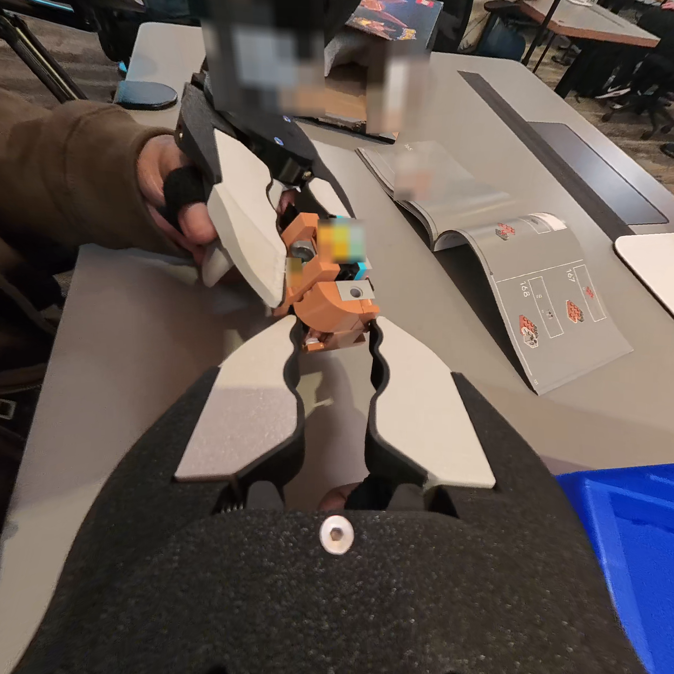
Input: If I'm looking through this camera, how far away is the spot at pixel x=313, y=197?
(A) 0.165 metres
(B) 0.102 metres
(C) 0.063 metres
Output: A
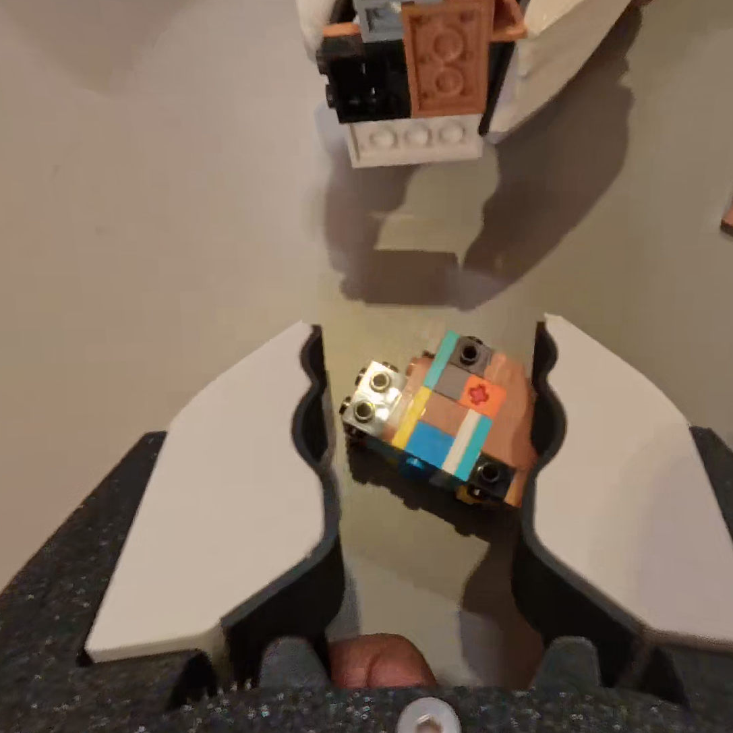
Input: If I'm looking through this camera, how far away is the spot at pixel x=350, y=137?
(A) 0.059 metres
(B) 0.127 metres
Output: B
